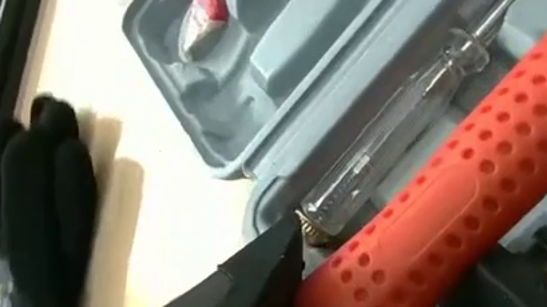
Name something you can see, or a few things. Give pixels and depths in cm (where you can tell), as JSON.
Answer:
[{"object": "clear-handled screwdriver", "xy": [417, 118]}, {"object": "orange dimpled handle", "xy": [506, 146], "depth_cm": 7.4}]

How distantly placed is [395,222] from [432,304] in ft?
0.055

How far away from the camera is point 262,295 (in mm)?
68

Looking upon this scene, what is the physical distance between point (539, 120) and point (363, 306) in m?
0.046

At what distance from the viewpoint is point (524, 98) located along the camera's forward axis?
7.4cm

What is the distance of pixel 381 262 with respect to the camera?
0.253 ft

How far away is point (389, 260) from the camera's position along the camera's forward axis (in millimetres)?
76

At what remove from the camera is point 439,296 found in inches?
2.96

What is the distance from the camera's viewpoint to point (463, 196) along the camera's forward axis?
75 millimetres

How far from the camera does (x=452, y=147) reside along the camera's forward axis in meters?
0.080

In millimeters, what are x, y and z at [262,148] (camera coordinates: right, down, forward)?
(-3, -1, 124)

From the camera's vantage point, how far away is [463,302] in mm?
79

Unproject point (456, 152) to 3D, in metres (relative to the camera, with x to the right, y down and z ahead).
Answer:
(0.035, 0.000, 0.079)
